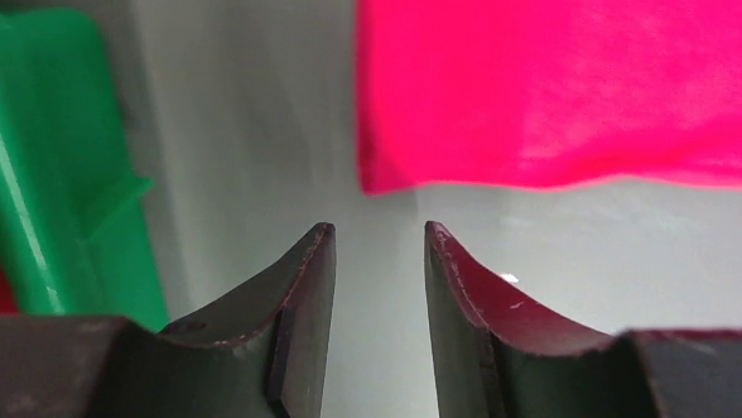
Prompt: hand lined up w/ the red cloth seen at <565, 24> to within 1 inch? Yes or no?
Response: No

